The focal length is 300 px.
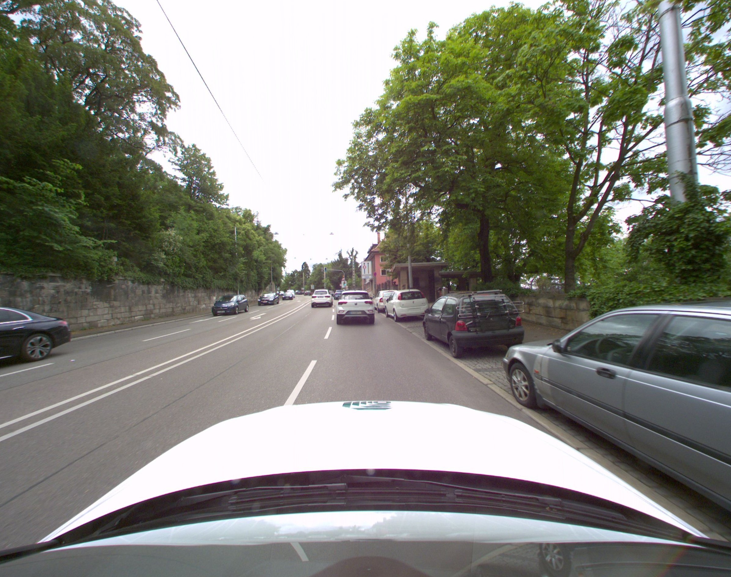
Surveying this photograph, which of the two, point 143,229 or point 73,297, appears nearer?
point 73,297

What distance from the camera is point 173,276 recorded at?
1998 cm

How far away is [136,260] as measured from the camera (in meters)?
18.3

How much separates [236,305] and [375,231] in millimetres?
13842

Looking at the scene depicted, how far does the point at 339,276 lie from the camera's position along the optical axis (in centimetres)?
7479

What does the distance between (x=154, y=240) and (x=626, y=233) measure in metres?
21.4

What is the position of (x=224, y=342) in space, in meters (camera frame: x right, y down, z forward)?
(-4.40, 1.67, 9.23)

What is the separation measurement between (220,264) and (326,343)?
74.3ft

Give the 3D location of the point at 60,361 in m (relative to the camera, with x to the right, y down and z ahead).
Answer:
(-7.72, 1.81, 7.44)

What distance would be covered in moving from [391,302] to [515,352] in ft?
36.0

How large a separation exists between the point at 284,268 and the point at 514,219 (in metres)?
65.6

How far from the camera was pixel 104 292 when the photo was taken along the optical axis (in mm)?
14254

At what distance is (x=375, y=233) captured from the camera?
13.2 meters

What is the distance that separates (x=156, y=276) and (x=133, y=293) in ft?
7.20

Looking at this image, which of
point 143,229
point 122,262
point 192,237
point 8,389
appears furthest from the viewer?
point 192,237

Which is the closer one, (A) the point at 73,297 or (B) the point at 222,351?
(B) the point at 222,351

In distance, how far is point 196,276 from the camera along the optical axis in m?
23.2

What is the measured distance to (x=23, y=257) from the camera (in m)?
10.5

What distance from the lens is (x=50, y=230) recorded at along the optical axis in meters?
11.2

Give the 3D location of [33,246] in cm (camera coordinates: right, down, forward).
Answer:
(-1232, -154, 1091)

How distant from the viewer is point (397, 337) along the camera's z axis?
9711 mm

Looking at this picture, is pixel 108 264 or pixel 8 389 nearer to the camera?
pixel 8 389

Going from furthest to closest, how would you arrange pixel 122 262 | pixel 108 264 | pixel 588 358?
pixel 122 262
pixel 108 264
pixel 588 358
